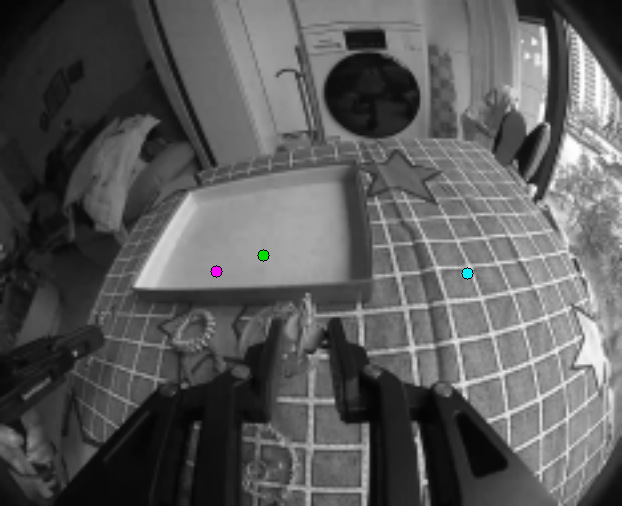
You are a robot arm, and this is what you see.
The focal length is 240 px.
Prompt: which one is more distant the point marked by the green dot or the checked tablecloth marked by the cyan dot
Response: The point marked by the green dot

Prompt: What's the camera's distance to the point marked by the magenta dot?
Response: Approximately 27.9 cm

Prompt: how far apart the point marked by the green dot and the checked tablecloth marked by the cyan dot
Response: Approximately 22.9 cm

